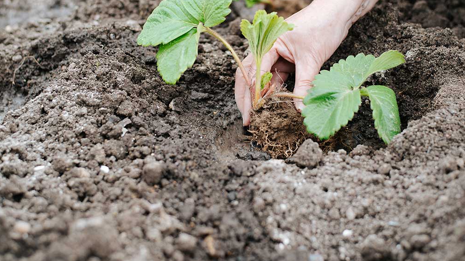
Question: Estimate depth: the leaf stem at pixel x=231, y=52.
Answer: approx. 67.2 centimeters

